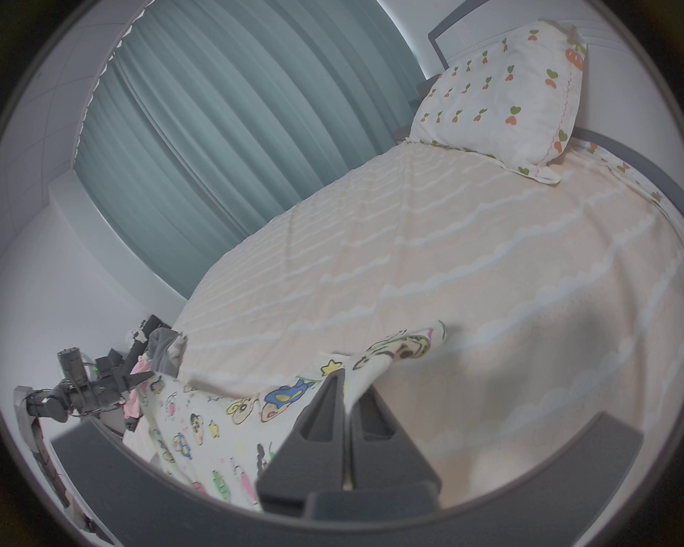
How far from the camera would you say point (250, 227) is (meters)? Approximately 1.41m
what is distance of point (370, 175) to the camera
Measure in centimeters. Approximately 61cm
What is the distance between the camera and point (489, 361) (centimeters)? Approximately 11cm
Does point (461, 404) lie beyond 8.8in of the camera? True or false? False
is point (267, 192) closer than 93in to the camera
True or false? True
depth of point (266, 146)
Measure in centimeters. Approximately 101cm
